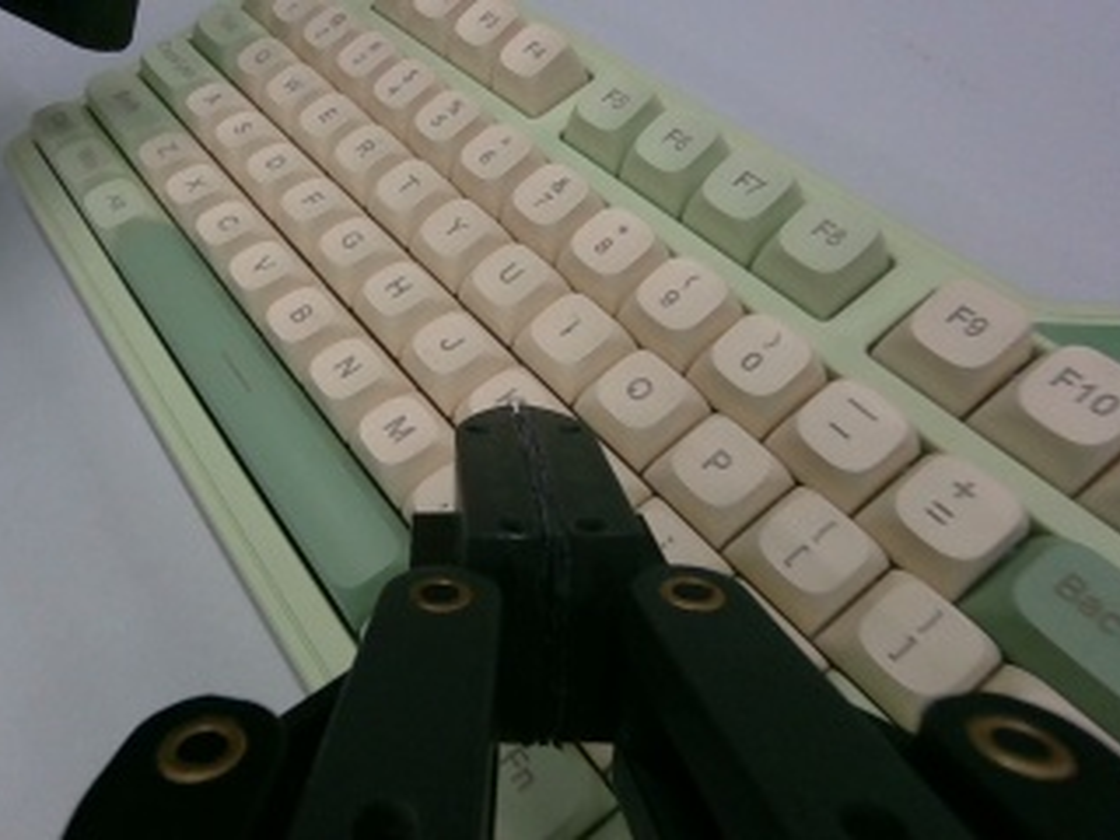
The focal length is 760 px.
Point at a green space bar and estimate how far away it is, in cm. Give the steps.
Location: (330, 505)
Endpoints: (226, 435), (299, 387)
Size in the image = sqrt((299 - 226)^2 + (435 - 387)^2) = 87 px
Actual size ≈ 1.7 cm
Depth = focal length * actual size / size in the image = 760 * 1.7 / 87 = 14.9 cm
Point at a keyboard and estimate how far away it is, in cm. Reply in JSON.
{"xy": [397, 218], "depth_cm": 17.3}
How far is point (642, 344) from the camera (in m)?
0.146
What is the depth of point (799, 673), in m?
0.056
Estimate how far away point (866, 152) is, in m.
0.199
